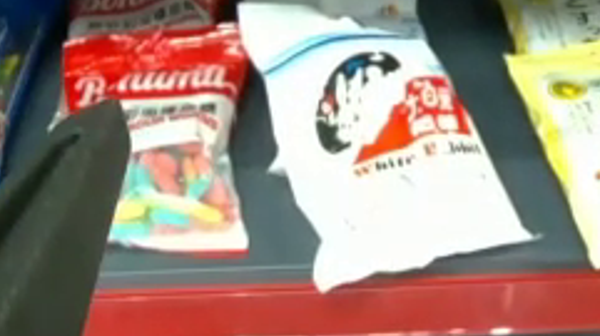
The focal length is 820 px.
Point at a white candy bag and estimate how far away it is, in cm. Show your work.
Location: (402, 200)
Endpoints: (280, 147), (456, 94)
Apparent span = sqrt((456 - 280)**2 + (147 - 94)**2) = 184 px
Physical span ~ 11.1 cm
Distance from the camera = focal length * physical span / apparent span = 820 * 11.1 / 184 = 49.5 cm
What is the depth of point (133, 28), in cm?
59.6
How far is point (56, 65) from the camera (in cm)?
58.8
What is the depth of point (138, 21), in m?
0.598
